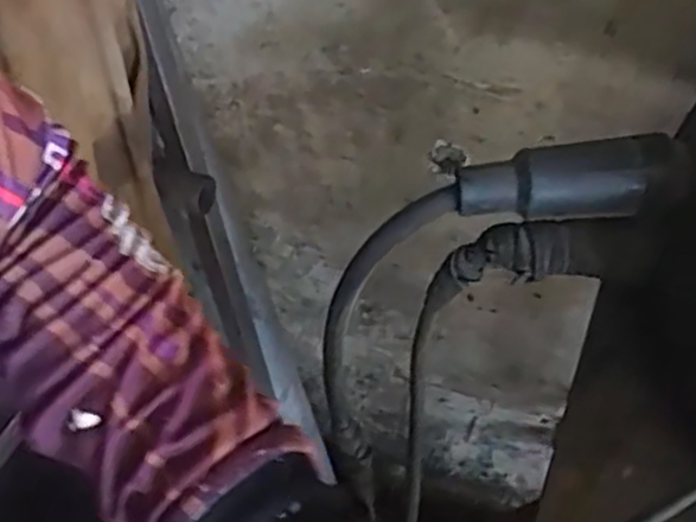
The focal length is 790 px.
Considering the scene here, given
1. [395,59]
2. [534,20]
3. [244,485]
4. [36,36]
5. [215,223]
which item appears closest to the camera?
[244,485]

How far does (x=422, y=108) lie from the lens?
67.1 cm

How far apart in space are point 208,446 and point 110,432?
0.125 ft

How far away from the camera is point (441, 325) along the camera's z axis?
0.870 m

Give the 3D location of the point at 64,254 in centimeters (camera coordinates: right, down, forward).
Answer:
(-11.1, -0.3, 30.3)

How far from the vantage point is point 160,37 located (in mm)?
614

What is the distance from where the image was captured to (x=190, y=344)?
31.8cm

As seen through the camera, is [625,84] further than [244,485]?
Yes

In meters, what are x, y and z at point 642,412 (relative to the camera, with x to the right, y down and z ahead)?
(0.147, 0.076, 0.402)

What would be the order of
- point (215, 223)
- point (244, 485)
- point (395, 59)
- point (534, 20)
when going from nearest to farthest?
point (244, 485) < point (534, 20) < point (395, 59) < point (215, 223)

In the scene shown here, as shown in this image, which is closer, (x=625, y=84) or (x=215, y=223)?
(x=625, y=84)

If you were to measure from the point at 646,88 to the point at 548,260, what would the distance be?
0.766 feet

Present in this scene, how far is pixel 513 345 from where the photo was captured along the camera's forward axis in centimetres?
84.7

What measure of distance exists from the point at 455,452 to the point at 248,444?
0.771 m

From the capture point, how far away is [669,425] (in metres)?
0.385

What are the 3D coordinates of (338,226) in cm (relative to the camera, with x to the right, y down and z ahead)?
(-1.0, -3.5, 79.4)

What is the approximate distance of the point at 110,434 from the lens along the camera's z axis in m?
0.297

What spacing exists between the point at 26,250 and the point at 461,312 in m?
0.593

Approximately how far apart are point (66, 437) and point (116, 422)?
30 mm

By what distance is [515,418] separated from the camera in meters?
0.930

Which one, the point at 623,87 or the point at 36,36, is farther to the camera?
the point at 623,87

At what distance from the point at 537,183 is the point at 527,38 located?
0.255m

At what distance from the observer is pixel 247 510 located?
28.8cm
